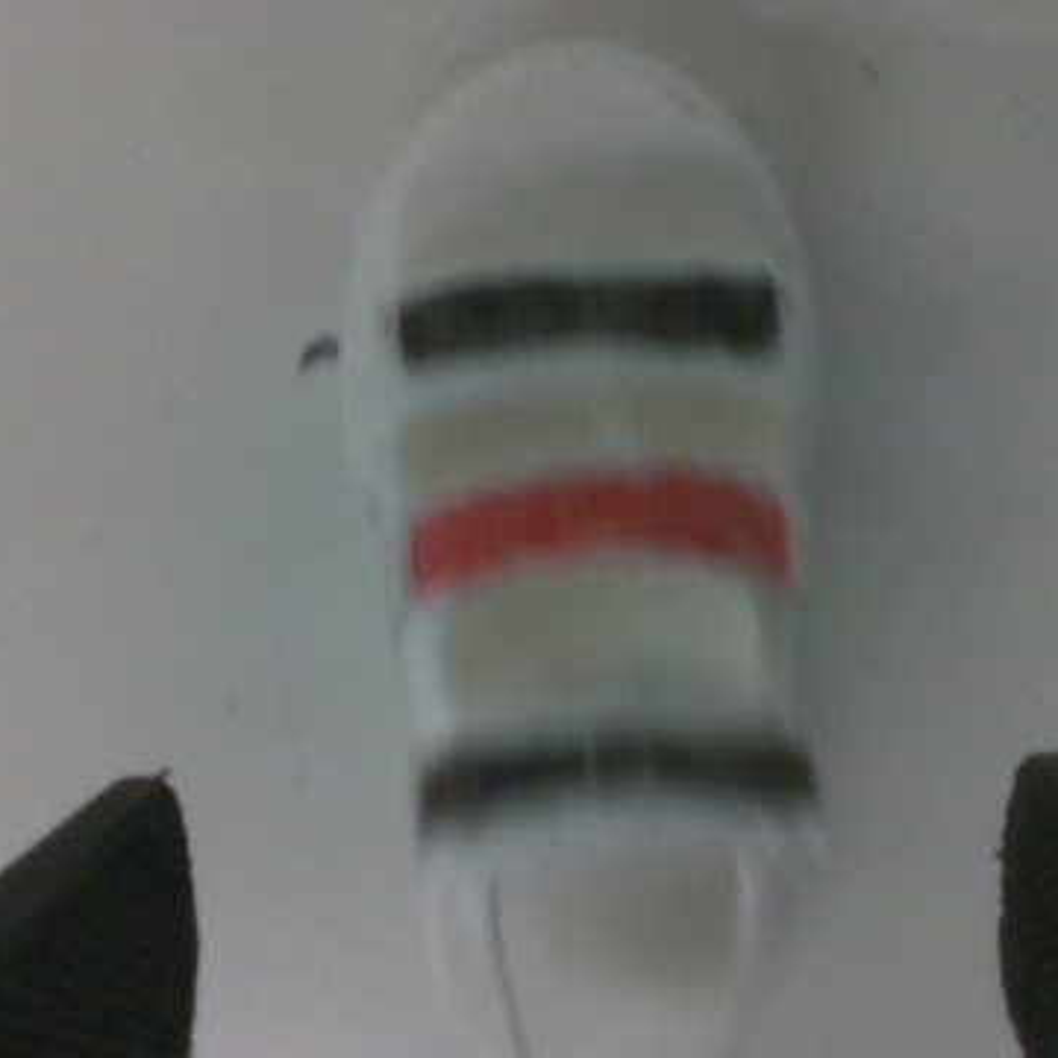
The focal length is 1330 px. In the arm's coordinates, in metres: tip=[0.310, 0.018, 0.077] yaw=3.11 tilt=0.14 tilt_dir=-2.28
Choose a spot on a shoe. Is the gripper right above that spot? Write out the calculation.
Shoe: at (595, 530)
Going straight down, the gripper lands at: (566, 764)
Offset right in the image ≈ 0.004 m
Offset up in the image ≈ 0.024 m
Image right, in the arm's axes = (cos(yaw), sin(yaw)) = (cos(3.11), sin(3.11)) = (-1.000, 0.032)
Image up, in the arm's axes = (-sin(yaw), cos(yaw)) = (-0.032, -1.000)
Move = offset right × image right + offset up × image up = 0.004 × (-1.000, 0.032) + 0.024 × (-0.032, -1.000) = (-0.005, -0.024) m
Target = tip + move = (0.310, 0.018) + (-0.005, -0.024) = (0.305, -0.006) m
Length of the move = √((-0.005)² + (-0.024)²) = 0.025 m
Lined up (within 0.02 m)? 0.025 ≥ 0.02, so no
